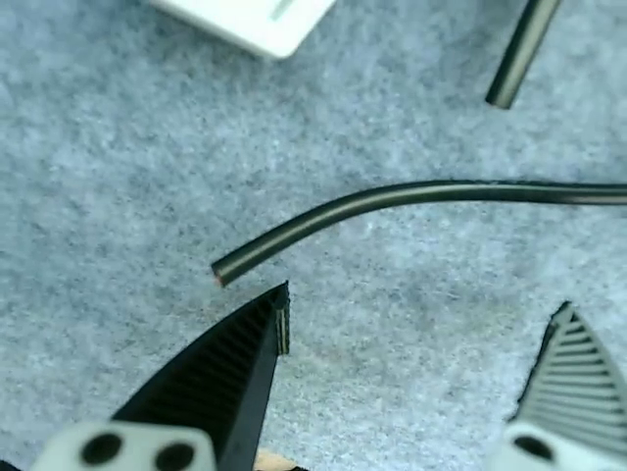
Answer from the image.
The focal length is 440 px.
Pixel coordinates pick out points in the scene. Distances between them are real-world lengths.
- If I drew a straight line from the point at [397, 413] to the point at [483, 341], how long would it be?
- 5.0 centimetres or so.
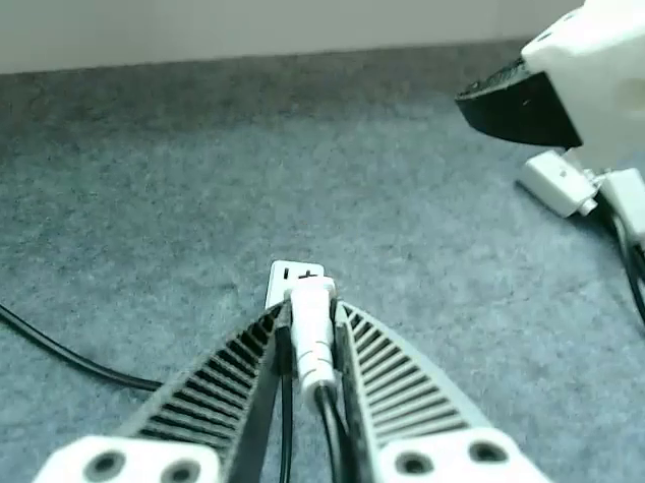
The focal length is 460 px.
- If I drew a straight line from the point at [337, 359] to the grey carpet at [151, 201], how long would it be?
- 22.3 centimetres or so.
